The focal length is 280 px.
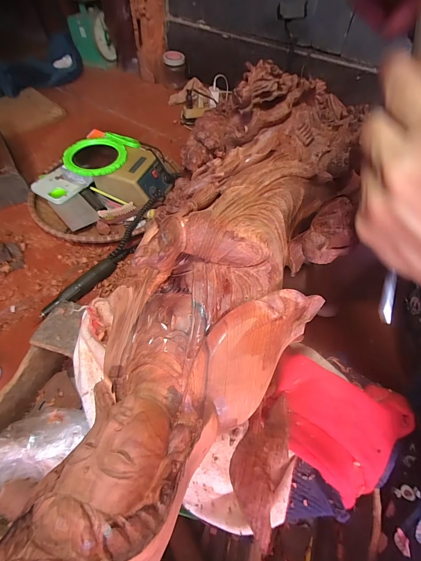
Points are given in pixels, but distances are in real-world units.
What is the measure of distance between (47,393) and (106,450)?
261 mm

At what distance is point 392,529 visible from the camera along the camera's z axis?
246 millimetres

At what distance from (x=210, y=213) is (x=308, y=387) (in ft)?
0.55

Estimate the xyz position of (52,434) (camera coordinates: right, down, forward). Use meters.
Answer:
(-0.167, 0.163, 0.297)

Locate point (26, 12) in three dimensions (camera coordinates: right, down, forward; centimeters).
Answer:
(-63.6, -92.5, 97.0)

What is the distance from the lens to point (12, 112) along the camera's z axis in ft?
2.63

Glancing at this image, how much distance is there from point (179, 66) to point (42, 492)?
3.602 feet

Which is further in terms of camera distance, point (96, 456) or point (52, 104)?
point (52, 104)

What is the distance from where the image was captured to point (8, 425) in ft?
1.03

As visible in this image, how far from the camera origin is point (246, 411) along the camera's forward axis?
18.5cm

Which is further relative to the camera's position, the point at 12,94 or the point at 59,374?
the point at 12,94

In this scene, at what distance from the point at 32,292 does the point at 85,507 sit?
18.45 inches

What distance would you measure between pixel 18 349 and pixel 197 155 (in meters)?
0.43

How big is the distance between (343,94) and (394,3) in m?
0.69

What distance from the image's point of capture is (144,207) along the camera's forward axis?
0.58m

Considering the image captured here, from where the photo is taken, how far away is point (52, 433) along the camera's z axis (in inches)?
11.70

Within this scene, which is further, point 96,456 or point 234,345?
point 234,345

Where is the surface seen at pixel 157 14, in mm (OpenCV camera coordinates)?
(-153, -777, 820)

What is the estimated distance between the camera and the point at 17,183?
0.60 metres

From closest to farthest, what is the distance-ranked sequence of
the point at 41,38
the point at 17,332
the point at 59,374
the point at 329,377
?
1. the point at 329,377
2. the point at 59,374
3. the point at 17,332
4. the point at 41,38

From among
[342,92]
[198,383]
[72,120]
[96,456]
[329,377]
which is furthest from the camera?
[72,120]

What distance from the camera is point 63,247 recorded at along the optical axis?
0.57 meters

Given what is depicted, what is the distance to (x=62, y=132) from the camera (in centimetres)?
79.3
